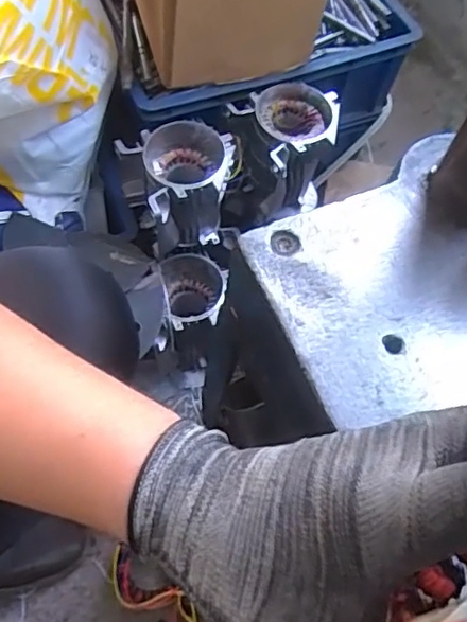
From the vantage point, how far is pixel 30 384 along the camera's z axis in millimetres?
290

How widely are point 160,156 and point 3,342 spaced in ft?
1.536

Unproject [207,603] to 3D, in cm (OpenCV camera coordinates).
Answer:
(-1.1, 11.0, 25.1)

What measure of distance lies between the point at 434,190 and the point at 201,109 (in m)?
0.353

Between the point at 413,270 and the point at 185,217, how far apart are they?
0.347 m

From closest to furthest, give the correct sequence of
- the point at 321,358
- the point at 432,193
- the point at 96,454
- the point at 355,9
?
the point at 96,454 → the point at 321,358 → the point at 432,193 → the point at 355,9

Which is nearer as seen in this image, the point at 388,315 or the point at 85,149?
the point at 388,315

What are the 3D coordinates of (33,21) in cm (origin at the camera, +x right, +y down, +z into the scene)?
(-18.2, -26.4, 50.8)

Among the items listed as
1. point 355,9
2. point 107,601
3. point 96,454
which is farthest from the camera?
point 355,9

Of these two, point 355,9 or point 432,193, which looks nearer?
point 432,193

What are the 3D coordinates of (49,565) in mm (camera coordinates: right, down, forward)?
(-211, 281, 717)

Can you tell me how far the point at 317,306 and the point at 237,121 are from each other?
382 mm

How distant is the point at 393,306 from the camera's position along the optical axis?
0.434m

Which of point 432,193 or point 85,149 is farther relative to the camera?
point 85,149

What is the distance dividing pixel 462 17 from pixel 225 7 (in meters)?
0.715

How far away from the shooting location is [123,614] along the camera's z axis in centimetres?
73.7

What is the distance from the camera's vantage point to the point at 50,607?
28.77 inches

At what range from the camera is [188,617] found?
0.701 meters

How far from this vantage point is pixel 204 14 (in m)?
0.618

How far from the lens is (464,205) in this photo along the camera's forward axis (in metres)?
0.460

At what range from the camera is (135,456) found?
10.74 inches

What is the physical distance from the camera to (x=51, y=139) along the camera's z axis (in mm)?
692
